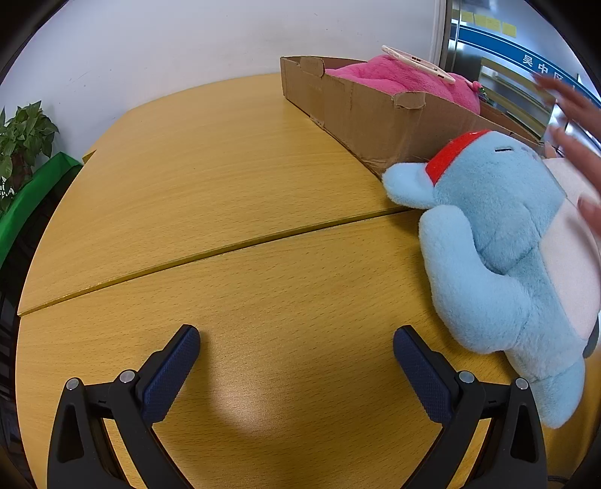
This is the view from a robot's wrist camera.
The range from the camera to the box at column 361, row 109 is 6.0 in.
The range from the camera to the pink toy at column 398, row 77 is 10.1 in.
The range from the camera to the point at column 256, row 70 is 23.7 in.
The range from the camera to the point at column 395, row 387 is 3.7 in.
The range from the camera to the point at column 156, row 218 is 6.5 in.
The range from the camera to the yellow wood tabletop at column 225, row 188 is 7.3 in.
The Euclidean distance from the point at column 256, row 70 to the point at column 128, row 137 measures 21.7 in.
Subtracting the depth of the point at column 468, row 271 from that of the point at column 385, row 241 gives 2.8 in.
